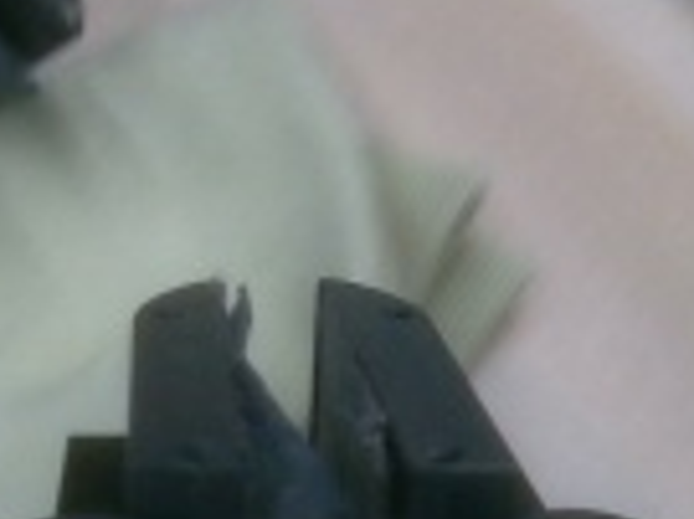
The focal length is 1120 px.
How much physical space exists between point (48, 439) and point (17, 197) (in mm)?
44

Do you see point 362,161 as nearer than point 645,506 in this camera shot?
No

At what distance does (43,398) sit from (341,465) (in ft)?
0.258

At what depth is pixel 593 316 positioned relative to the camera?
164 millimetres

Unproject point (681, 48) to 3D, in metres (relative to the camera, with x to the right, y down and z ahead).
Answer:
(0.052, -0.033, 0.190)

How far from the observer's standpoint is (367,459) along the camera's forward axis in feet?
0.250

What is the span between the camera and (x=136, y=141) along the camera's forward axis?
0.572 ft

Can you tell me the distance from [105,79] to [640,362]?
0.304ft

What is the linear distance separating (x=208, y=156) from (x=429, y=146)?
3.4 centimetres

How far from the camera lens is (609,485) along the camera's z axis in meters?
0.151

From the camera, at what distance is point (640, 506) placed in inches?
5.90

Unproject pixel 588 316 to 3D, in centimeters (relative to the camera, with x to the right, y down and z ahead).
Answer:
(3.3, 0.8, 16.4)

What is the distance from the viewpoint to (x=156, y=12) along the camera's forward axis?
7.52 inches

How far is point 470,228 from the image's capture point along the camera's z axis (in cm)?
17.1

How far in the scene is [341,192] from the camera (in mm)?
167

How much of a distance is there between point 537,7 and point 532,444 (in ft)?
0.255

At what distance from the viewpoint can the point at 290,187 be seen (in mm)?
169

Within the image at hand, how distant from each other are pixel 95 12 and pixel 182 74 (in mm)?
23

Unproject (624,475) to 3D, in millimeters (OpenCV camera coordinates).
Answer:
(35, 28, 152)
